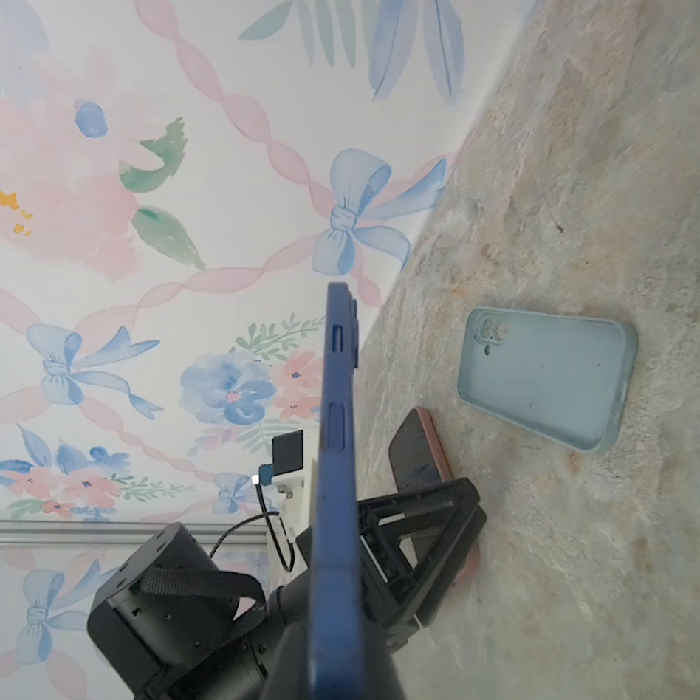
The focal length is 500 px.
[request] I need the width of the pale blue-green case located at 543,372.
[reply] Just about 7.5 centimeters.
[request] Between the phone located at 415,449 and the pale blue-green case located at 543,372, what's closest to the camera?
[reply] the pale blue-green case
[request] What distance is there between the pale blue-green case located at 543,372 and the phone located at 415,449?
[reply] It comes to 16.0 centimeters.
